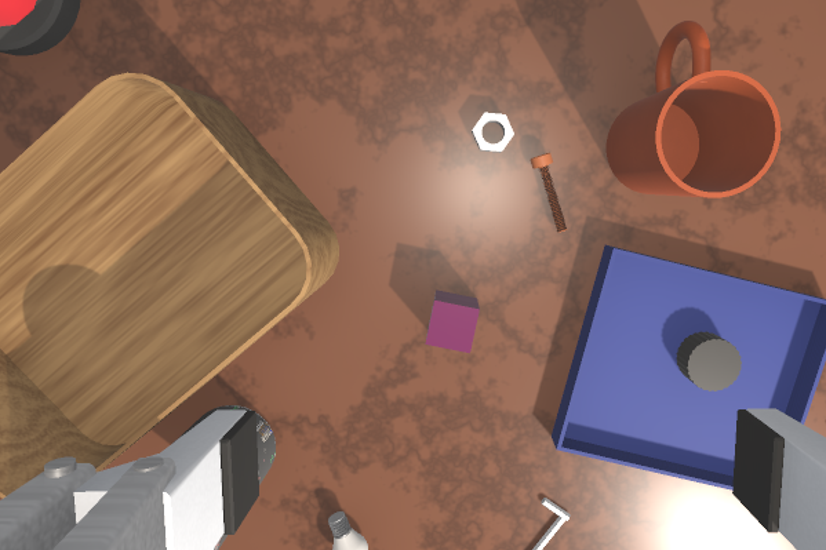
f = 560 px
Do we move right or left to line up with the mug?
Right!

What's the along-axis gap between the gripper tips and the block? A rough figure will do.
I'd say 25 cm.

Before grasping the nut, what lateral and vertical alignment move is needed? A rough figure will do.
Shift it 3 cm right and 10 cm up.

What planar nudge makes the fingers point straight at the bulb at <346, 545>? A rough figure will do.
9 cm left and 20 cm down.

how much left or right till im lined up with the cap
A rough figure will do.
Should be 17 cm right.

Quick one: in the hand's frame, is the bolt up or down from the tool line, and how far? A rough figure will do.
6 cm up in the tool frame.

